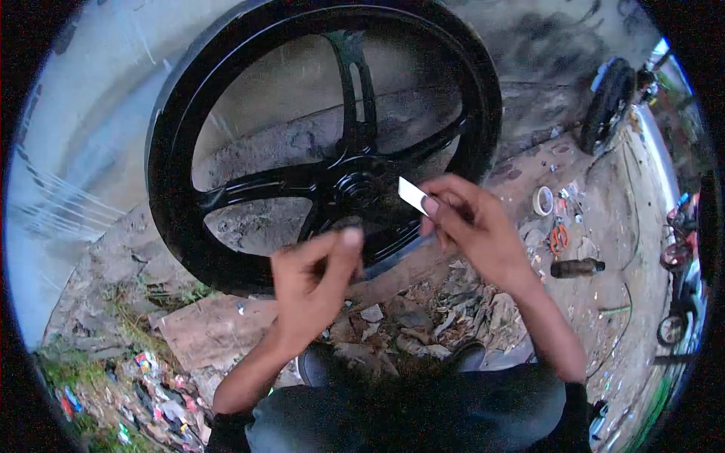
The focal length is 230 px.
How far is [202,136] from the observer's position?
278 mm

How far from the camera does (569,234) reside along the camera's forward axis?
637mm

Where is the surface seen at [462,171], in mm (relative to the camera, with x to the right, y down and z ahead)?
(161, -91, 341)

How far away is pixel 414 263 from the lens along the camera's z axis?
0.561m

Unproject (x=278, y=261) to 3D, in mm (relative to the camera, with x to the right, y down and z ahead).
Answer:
(-76, 30, 197)

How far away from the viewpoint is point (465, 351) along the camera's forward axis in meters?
0.552

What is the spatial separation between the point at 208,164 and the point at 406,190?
0.982 ft

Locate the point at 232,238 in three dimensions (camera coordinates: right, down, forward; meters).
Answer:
(-0.276, 0.023, 0.437)

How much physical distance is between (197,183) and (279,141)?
0.150m

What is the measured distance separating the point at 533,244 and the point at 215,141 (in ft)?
2.893

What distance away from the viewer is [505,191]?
1.954 feet

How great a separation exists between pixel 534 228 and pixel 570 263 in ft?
0.870

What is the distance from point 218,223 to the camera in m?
0.392

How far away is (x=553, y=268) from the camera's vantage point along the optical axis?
61.3 cm

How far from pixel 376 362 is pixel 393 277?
232mm

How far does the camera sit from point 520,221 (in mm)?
623

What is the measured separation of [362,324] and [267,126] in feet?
1.614

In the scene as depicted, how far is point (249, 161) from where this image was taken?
311 millimetres
